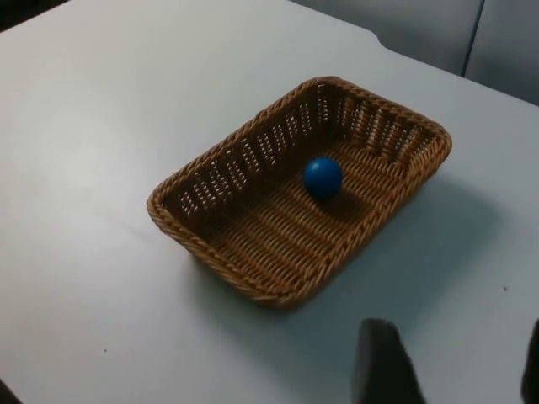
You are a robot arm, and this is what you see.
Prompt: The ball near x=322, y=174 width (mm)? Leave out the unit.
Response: 41

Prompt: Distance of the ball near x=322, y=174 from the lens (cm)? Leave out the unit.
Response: 54.4

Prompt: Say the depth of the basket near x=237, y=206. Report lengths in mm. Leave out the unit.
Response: 568

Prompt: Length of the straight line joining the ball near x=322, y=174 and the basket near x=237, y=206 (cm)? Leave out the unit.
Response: 10.2

